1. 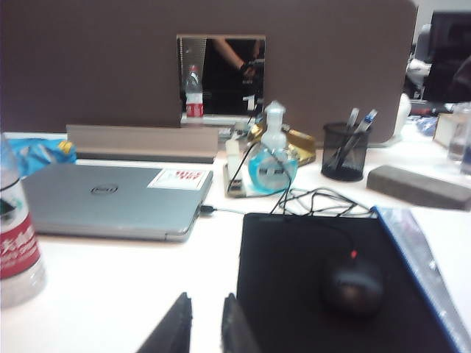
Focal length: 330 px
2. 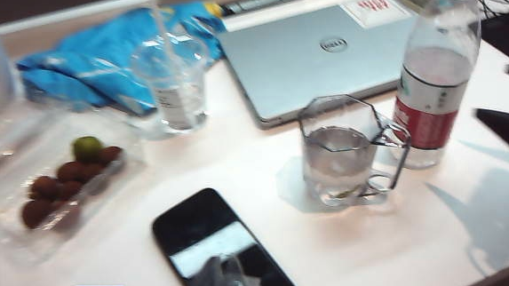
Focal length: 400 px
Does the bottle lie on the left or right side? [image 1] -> left
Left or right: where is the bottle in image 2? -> right
